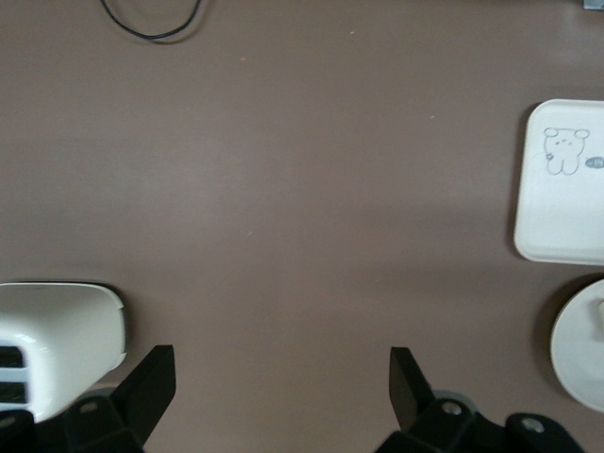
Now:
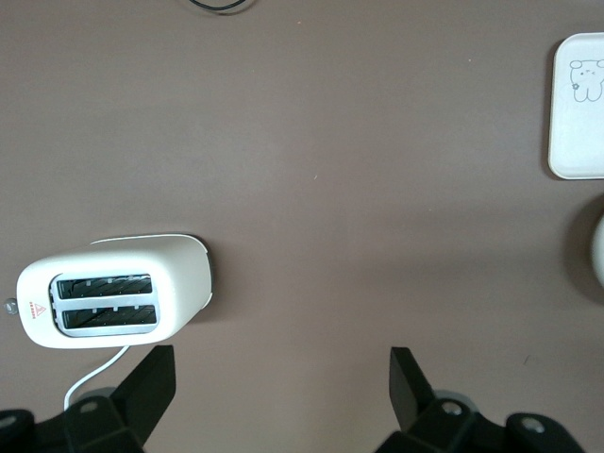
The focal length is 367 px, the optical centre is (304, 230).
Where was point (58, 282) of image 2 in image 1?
out of view
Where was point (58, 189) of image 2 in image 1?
out of view
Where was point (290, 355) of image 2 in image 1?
[208, 429]
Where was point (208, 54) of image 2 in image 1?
[138, 85]
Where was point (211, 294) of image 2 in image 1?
[124, 355]
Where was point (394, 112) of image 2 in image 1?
[343, 168]
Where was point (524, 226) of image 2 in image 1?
[482, 308]
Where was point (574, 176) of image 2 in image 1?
[542, 258]
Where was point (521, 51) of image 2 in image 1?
[491, 112]
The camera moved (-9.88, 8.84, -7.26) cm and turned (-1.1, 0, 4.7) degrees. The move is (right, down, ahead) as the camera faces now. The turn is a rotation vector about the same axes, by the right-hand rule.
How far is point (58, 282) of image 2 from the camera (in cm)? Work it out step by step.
Same point in image 1: out of view, so can't triangulate
Depth by eye ≈ 48.7 cm
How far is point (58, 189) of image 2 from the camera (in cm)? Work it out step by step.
Same point in image 1: out of view, so can't triangulate
Depth by eye ≈ 62.2 cm
